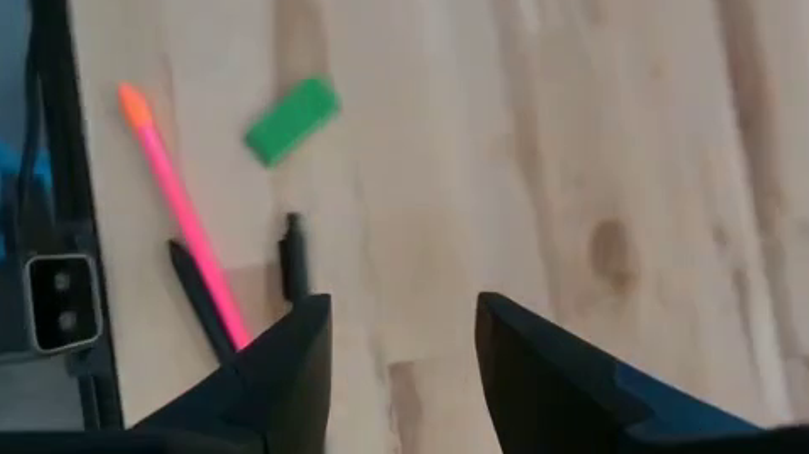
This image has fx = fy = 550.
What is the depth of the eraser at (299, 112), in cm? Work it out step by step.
Real size ≈ 5.2 cm
Edge pixels: (251, 153), (332, 86)
Size in pixels = √((332 − 251)² + (153 − 86)²) = 105 px
Depth = focal length × real size / size in pixels = 550 × 5.2 / 105 = 27.2 cm
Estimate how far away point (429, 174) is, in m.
0.265
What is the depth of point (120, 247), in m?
0.282
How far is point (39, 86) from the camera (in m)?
0.291
